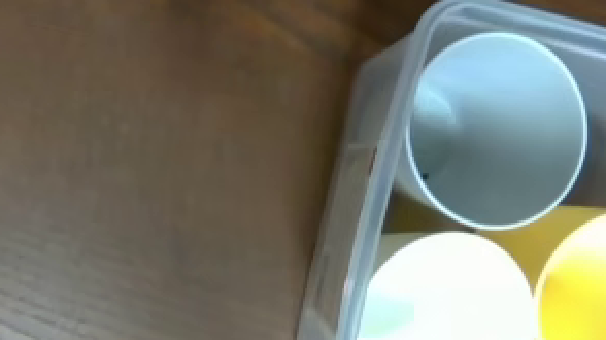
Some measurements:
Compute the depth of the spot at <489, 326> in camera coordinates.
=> About 27.6 centimetres
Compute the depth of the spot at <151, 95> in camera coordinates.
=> About 32.4 centimetres
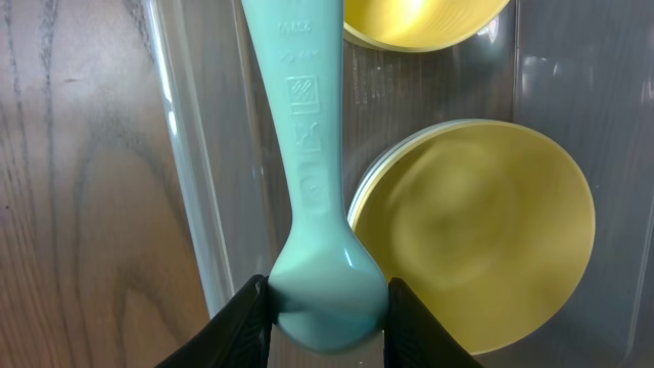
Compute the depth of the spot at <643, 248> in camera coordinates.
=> About 24.1 centimetres
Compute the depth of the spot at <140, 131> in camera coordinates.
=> About 19.1 centimetres
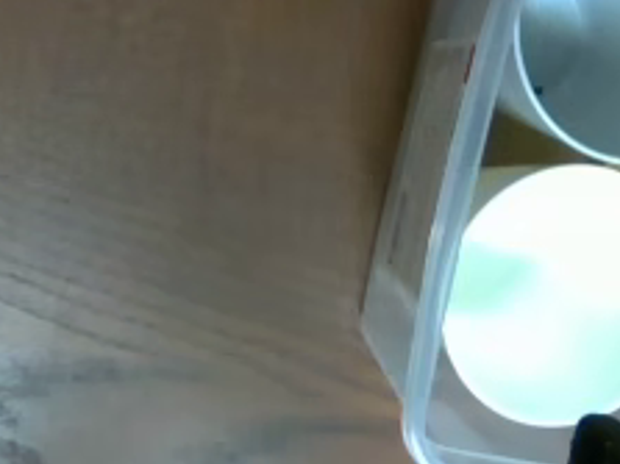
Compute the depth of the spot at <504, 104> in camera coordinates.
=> About 28.0 centimetres
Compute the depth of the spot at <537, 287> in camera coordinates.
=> About 27.2 centimetres
